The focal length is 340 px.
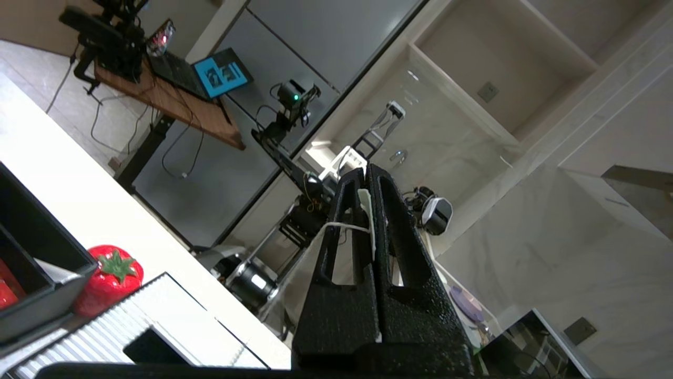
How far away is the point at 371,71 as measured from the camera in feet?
5.292

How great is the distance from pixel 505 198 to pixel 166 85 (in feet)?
4.747

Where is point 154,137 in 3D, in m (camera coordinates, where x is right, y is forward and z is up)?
(-0.750, 1.369, 0.226)

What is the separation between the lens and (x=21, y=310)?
11.30 inches

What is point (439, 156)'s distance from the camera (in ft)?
6.594

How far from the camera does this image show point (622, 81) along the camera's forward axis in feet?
4.640

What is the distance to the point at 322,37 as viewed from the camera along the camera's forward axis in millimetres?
1578

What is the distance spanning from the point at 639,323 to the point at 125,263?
1.343 metres

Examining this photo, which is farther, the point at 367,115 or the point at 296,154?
the point at 367,115

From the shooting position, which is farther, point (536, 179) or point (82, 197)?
point (536, 179)

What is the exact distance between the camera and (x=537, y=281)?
4.923ft

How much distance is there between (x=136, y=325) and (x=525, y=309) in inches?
63.20

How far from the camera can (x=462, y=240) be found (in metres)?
1.543

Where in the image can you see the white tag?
(365, 198)

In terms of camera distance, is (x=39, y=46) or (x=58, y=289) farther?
(x=39, y=46)

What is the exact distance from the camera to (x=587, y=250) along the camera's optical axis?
1.409m

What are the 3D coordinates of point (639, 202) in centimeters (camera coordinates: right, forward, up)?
(96.3, 108.5, -3.0)

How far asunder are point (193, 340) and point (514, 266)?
1.552 metres
